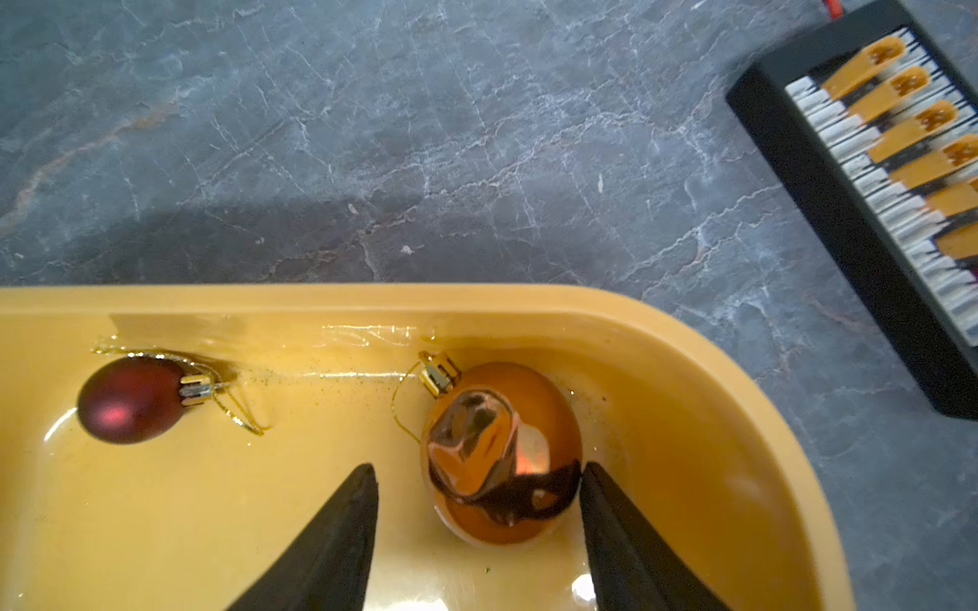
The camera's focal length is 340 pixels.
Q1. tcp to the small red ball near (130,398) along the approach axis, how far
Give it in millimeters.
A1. roughly 25 mm

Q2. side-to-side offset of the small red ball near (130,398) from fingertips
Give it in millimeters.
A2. left: 122 mm

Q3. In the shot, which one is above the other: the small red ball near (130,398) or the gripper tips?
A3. the small red ball near (130,398)

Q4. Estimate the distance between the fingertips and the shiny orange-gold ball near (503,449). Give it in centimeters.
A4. roughly 1.6 cm

